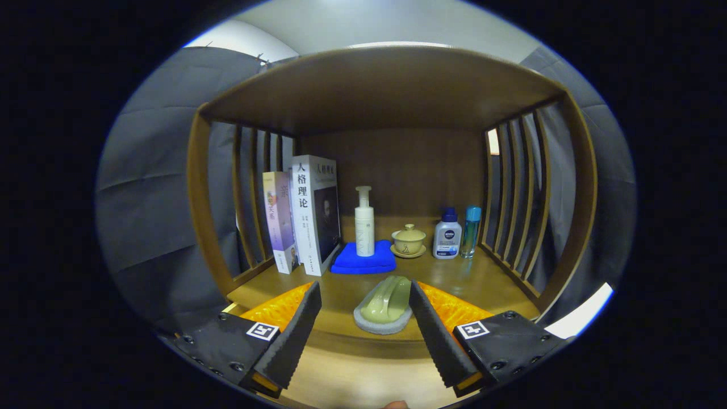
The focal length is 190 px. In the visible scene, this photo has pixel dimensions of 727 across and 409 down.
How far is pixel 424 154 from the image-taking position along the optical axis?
17.53 inches

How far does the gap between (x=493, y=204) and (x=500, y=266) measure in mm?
179

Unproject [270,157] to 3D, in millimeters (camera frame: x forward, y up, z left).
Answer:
(380, 148, 233)

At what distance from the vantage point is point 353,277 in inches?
13.57

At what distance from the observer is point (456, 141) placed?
1.374ft

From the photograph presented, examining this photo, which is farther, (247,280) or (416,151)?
(416,151)

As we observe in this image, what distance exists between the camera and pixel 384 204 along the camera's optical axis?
1.610 ft

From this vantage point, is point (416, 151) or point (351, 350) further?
point (416, 151)

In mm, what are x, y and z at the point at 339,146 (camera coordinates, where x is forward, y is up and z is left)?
(480, 208, 80)

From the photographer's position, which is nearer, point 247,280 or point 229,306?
point 229,306

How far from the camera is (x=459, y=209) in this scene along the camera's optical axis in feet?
1.49

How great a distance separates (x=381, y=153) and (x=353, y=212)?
199mm

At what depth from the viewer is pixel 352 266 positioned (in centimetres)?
36.2

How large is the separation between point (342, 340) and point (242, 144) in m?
0.43

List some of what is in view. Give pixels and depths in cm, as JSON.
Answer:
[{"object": "pale green soap dish", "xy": [385, 303], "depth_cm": 20.3}]

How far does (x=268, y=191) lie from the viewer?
0.32 m

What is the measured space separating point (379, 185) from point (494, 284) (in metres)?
0.39

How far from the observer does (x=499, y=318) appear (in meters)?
0.06
